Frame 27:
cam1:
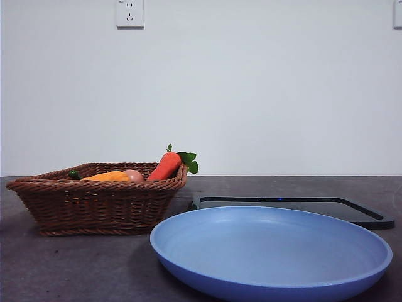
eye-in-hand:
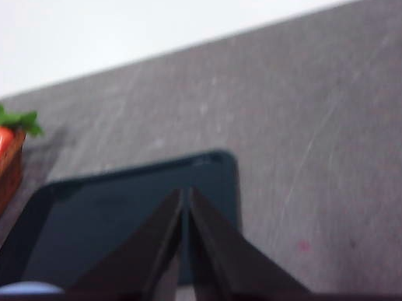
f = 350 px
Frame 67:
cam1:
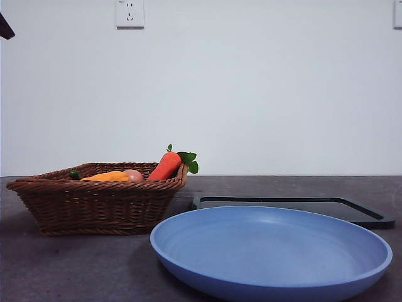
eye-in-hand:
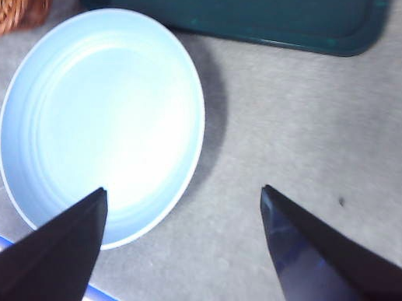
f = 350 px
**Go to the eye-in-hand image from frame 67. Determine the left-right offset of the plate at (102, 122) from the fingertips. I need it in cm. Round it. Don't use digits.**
left seven centimetres

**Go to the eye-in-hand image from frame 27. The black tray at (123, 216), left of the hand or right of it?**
left

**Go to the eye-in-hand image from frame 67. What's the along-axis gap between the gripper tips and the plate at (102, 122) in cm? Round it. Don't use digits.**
eighteen centimetres

